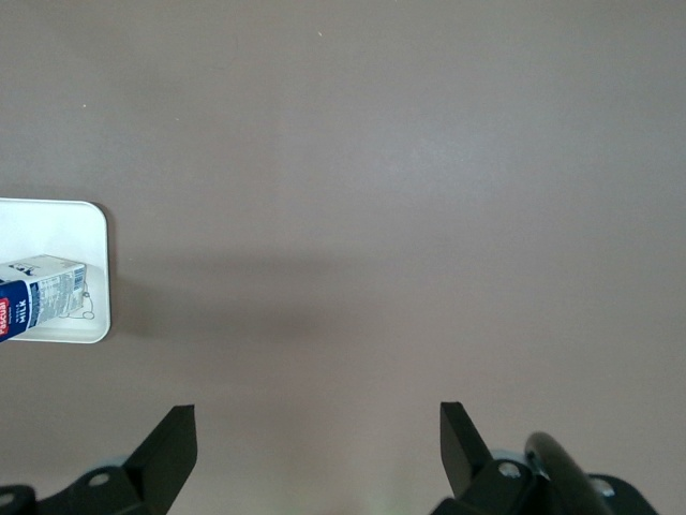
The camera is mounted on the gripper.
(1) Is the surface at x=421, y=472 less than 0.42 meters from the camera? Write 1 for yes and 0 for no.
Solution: 0
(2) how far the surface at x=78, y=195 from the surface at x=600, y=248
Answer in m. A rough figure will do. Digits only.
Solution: 0.78
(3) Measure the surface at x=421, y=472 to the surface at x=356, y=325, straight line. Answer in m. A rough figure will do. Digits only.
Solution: 0.27
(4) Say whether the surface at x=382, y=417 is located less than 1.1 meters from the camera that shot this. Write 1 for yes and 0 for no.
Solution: 1
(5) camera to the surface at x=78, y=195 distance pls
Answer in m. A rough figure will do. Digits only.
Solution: 0.62
